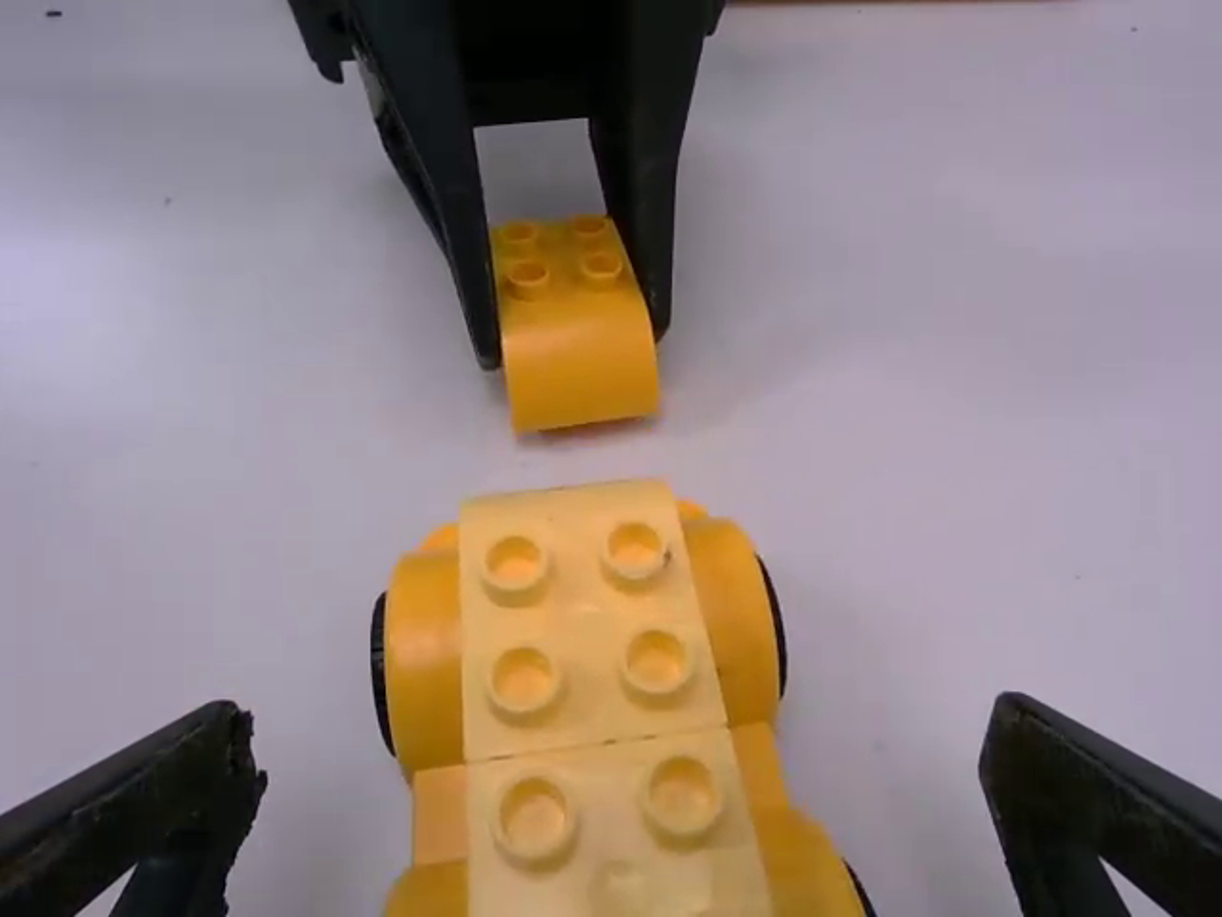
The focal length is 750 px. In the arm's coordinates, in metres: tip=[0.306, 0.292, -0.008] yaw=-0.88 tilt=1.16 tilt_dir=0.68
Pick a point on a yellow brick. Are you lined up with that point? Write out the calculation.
Yellow brick: pixel (587, 650)
Where the gripper would land if it went straight down: (618, 742)
Error right in the picture ≈ -0.004 m
Error up in the picture ≈ 0.010 m
Picture right, in the arm's axes = (cos(yaw), sin(yaw)) = (cos(-0.88), sin(-0.88)) = (0.637, -0.771)
Picture up, in the arm's axes = (-sin(yaw), cos(yaw)) = (0.771, 0.637)
Move = error right × picture right + error up × picture up = -0.004 × (0.637, -0.771) + 0.010 × (0.771, 0.637) = (0.005, 0.009) m
Goal = tip + move = (0.306, 0.292) + (0.005, 0.009) = (0.311, 0.301) m
Length of the move = √(0.005² + 0.009²) = 0.010 m
Lined up (within 0.02 m)? 0.010 < 0.02, so yes
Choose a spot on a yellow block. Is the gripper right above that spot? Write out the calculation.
Yellow block: pixel (579, 352)
Where the gripper would land if it went straight down: (618, 742)
Error right in the picture ≈ -0.007 m
Error up in the picture ≈ 0.085 m
Picture right, in the arm's axes = (cos(yaw), sin(yaw)) = (cos(-0.88), sin(-0.88)) = (0.637, -0.771)
Picture up, in the arm's axes = (-sin(yaw), cos(yaw)) = (0.771, 0.637)
Move = error right × picture right + error up × picture up = -0.007 × (0.637, -0.771) + 0.085 × (0.771, 0.637) = (0.061, 0.060) m
Goal = tip + move = (0.306, 0.292) + (0.061, 0.060) = (0.367, 0.352) m
Length of the move = √(0.061² + 0.060²) = 0.086 m
Lined up (within 0.02 m)? 0.086 ≥ 0.02, so no
